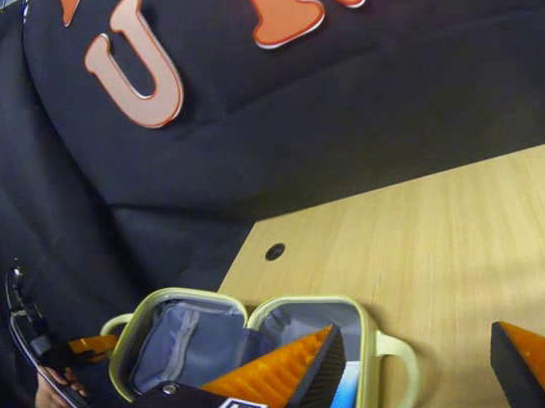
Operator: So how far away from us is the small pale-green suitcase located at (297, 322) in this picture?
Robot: Estimated at 43.8 centimeters.
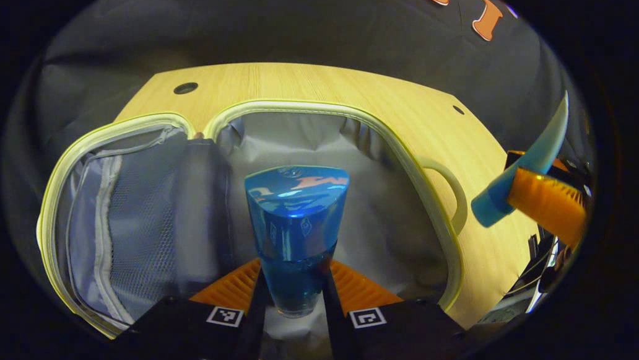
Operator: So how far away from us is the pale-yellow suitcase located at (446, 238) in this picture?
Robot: Estimated at 15.8 centimeters.
